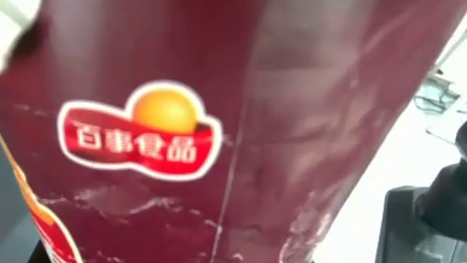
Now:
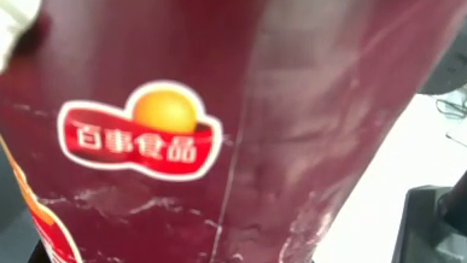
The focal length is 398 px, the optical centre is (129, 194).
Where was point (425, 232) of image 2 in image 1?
[405, 233]
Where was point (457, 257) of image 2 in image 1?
[437, 257]
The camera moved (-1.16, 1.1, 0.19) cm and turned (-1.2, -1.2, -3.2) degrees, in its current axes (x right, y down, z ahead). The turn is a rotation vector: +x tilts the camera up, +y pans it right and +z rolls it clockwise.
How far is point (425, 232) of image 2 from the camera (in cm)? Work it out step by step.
Same point in image 1: (405, 233)
Lens distortion: small
Without the rotation = (405, 233) rotated by (1.2, 1.2, 3.2) degrees = (414, 241)
Disparity in x = 414 - 425 = -11 px
Pixels from centre = 414 - 129 = 285 px
Depth = (focal length * move right - pixels from centre * move ahead) / disparity = (398 * (-1.16) - 285 * 0.19) / (-11) = (-461.68 - 54.15) / (-11) = -515.83 / (-11) = 46.9 cm
